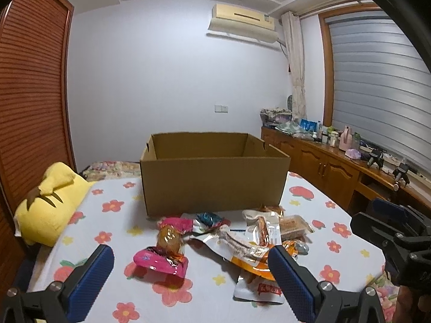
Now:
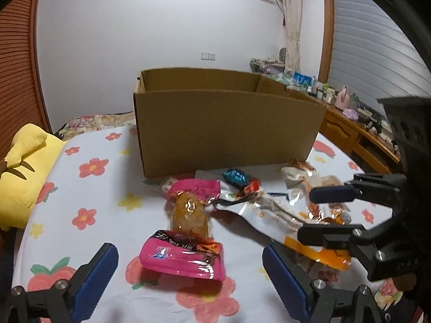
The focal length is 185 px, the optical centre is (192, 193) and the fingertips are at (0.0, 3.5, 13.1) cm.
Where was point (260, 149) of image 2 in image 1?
[233, 198]
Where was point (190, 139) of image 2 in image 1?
[177, 191]
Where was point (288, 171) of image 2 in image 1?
[248, 213]
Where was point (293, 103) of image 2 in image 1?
[261, 161]
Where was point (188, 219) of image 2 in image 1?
[166, 240]
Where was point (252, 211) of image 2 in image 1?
[212, 240]
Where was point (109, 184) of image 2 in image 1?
[123, 218]
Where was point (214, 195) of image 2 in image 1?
[188, 228]
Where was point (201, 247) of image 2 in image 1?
[171, 257]
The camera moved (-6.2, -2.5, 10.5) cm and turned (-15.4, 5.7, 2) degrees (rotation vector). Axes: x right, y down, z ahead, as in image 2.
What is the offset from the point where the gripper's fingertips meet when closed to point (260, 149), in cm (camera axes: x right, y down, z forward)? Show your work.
In image 1: (233, 198)
Lens distortion: too large to triangulate
Depth by eye ≈ 27.7 cm
Right of the camera ≈ 11.0 cm
Down from the camera ≈ -7.0 cm
From the fingertips = (right, down, depth) - fingertips = (11.0, -7.0, 27.7) - (0.0, 3.5, 13.1) = (11.0, -10.5, 14.6) cm
Would closing now pinch that exact spot? no
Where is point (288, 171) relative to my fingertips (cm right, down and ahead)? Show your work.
In image 1: (248, 213)
Lens distortion: too large to triangulate
Depth by eye ≈ 22.5 cm
Right of the camera ≈ 13.1 cm
Down from the camera ≈ -3.0 cm
From the fingertips = (right, down, depth) - fingertips = (13.1, -3.0, 22.5) - (0.0, 3.5, 13.1) = (13.1, -6.5, 9.4) cm
Would closing now pinch that exact spot? no
